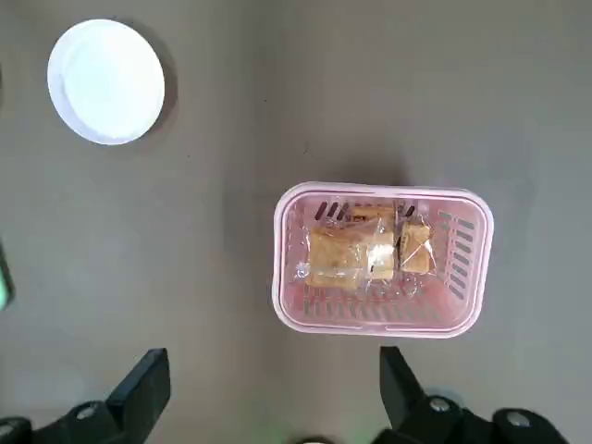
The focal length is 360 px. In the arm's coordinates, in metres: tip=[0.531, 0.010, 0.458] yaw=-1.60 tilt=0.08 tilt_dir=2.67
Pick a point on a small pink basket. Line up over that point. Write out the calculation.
Small pink basket: pixel (379, 260)
Spot straight below the gripper: (301, 207)
Offset right in the image ≈ 0.112 m
Offset up in the image ≈ -0.061 m
Image right, in the arm's axes = (cos(yaw), sin(yaw)) = (cos(-1.60), sin(-1.60)) = (-0.029, -1.000)
Image up, in the arm's axes = (-sin(yaw), cos(yaw)) = (1.000, -0.029)
Move = offset right × image right + offset up × image up = 0.112 × (-0.029, -1.000) + (-0.061) × (1.000, -0.029) = (-0.064, -0.110) m
New position = tip + move = (0.531, 0.010) + (-0.064, -0.110) = (0.467, -0.100) m
Distance to move = √((-0.064)² + (-0.110)²) = 0.127 m
Lined up already (within 0.02 m)? 0.127 ≥ 0.02, so no
